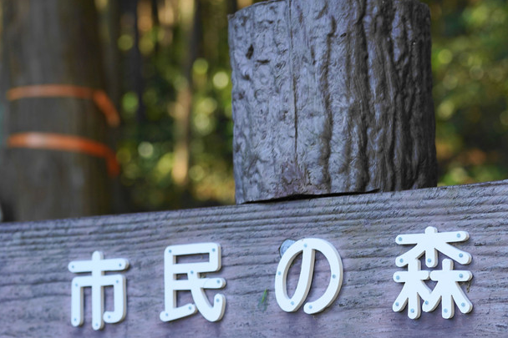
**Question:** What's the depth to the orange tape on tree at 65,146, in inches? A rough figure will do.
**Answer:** I'd estimate 93 in.

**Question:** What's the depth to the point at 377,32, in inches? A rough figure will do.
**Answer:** I'd estimate 45 in.

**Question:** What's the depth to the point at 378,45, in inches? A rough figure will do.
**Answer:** I'd estimate 45 in.

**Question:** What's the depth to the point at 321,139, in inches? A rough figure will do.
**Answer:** I'd estimate 45 in.

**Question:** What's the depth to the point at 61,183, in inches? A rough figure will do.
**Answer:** I'd estimate 94 in.

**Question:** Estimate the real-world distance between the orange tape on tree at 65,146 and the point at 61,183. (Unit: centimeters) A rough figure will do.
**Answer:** About 10 cm, straight-line.

